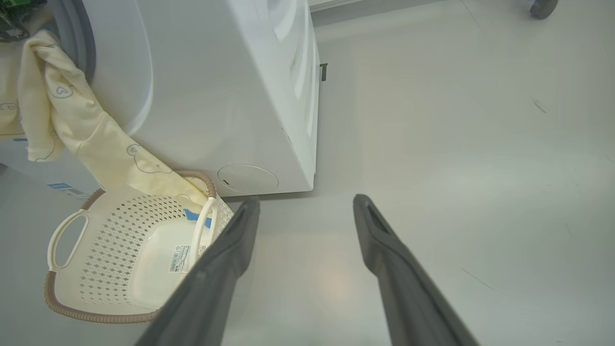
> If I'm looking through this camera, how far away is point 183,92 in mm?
256 millimeters
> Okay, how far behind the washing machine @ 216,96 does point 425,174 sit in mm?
172 millimeters
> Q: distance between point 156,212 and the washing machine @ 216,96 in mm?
370 millimeters
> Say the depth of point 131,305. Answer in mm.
437 millimeters
